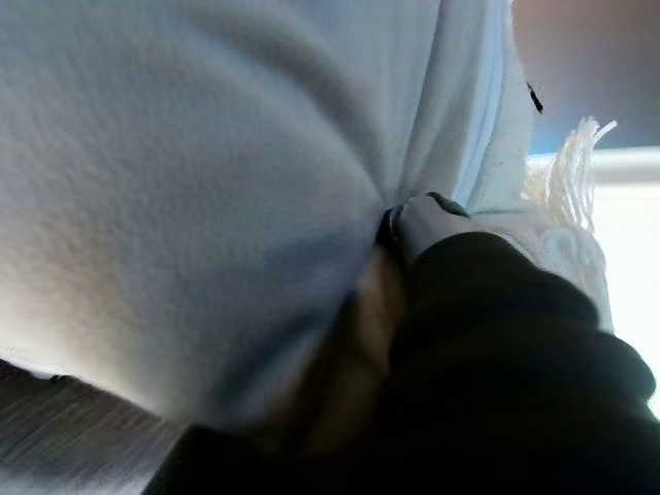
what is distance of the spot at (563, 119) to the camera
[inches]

23.4 in.

